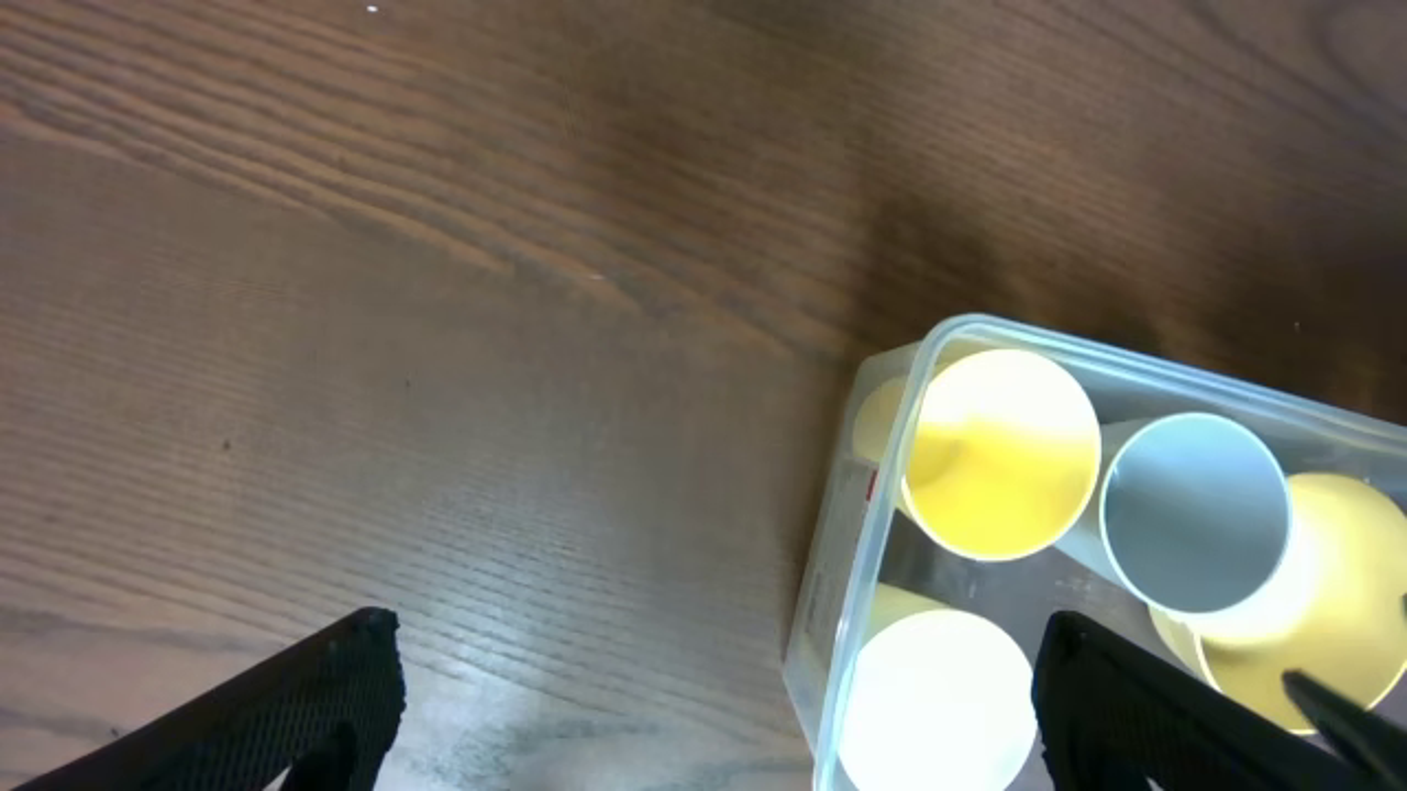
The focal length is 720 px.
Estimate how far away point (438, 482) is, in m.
0.315
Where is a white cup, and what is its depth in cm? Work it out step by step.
Location: (1183, 526)
Endpoints: (1152, 603), (1253, 435)
Span in the image = sqrt((1253 - 1152)^2 + (603 - 435)^2) = 196 px
True span ≈ 7.4 cm
Distance from the camera = focal length * true span / span in the image = 720 * 7.4 / 196 = 27.2 cm
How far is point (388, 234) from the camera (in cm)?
31.0
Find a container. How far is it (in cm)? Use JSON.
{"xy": [871, 548], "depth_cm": 24.1}
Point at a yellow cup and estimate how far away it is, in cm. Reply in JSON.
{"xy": [1003, 460], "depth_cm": 30.5}
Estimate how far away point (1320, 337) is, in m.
0.373
